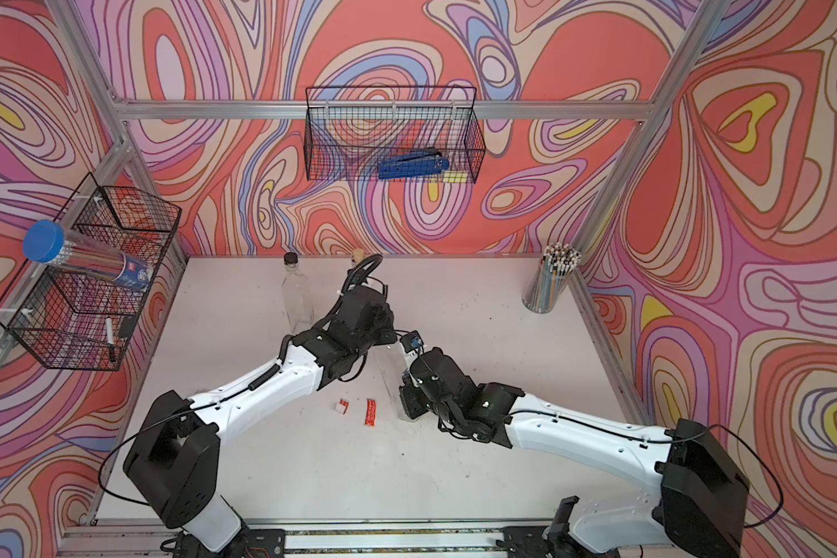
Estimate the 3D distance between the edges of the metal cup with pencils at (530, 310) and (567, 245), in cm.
19.6
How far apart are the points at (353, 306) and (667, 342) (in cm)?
73.9
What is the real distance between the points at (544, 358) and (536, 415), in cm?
52.6
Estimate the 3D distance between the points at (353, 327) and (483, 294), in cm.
62.5
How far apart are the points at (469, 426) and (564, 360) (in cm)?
55.0
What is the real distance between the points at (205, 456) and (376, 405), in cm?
55.2
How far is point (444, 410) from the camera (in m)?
0.645
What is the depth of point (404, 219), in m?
1.179
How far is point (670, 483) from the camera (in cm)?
42.0
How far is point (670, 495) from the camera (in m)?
0.417
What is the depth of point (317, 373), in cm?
57.0
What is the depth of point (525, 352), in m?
1.028
